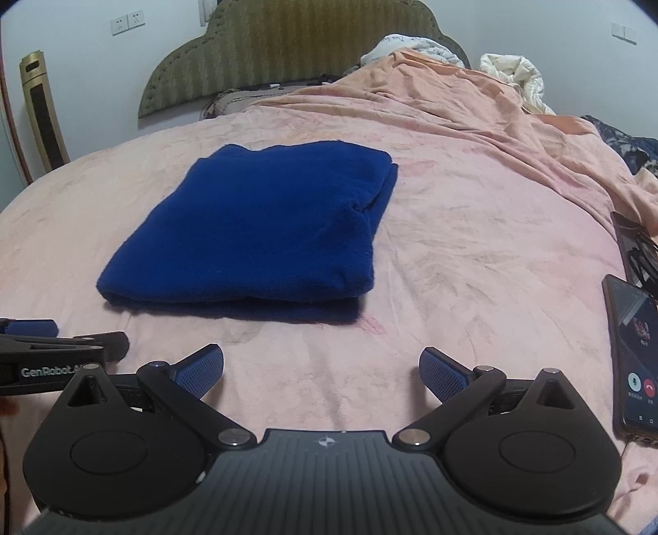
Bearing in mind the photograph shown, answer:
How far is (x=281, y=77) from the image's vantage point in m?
1.322

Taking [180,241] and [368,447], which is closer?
[368,447]

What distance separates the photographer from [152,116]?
3.883 feet

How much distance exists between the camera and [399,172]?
13.35 inches

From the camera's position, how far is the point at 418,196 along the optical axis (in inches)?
11.73

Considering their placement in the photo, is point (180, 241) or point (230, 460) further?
point (180, 241)

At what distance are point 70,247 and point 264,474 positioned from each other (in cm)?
38.8

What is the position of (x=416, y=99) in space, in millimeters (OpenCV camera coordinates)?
(189, -370, 547)

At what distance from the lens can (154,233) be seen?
23.4cm

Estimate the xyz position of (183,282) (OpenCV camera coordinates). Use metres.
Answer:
(-0.097, 0.005, 0.191)

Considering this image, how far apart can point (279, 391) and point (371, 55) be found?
948 millimetres

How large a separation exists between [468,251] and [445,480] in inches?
8.54

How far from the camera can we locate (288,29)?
3.791 ft

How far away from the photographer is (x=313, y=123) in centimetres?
52.3

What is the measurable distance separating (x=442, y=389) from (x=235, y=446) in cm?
8.6

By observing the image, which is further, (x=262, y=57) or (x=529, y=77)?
(x=262, y=57)

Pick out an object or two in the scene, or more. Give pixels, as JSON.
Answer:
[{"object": "phone", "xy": [631, 358]}]

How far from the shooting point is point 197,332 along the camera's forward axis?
187 millimetres
